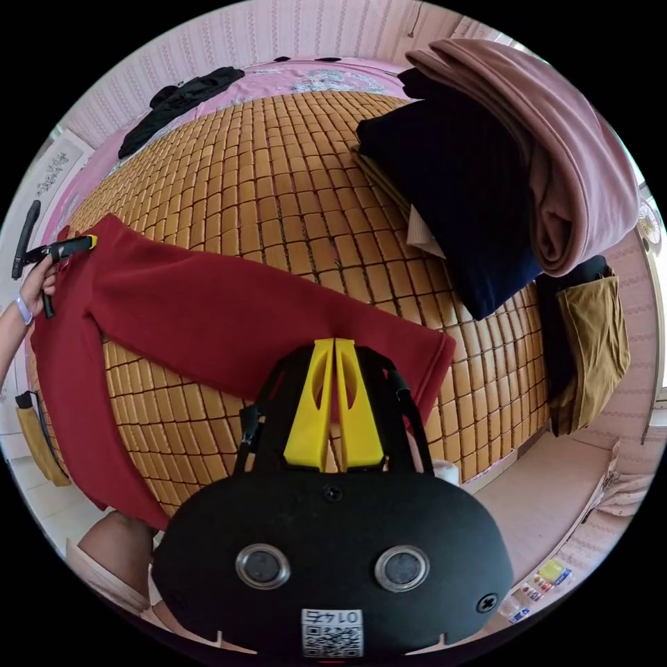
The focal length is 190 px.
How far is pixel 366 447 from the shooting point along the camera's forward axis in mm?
61

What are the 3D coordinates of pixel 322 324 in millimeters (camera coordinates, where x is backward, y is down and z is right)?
(-164, -14, -10)

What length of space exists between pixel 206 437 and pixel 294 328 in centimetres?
15.7

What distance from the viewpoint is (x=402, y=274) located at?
0.622 ft

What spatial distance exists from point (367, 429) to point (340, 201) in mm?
236

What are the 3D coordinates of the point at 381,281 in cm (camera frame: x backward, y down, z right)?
(-18.8, -5.9, 4.7)

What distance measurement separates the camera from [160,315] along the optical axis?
16.0 centimetres

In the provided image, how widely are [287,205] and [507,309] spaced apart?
30.9 centimetres

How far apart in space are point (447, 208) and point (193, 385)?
30.9 centimetres

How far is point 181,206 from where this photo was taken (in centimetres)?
18.7

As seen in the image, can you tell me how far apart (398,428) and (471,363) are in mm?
176

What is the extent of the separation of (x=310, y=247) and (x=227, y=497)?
204 mm

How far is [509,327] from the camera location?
194 millimetres

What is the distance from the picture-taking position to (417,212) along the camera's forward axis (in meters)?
0.161

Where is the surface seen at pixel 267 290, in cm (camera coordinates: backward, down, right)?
(-16.3, -4.4, -5.9)

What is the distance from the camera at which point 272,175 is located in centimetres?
19.5

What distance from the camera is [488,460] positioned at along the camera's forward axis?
0.175m

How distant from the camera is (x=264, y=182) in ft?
0.635
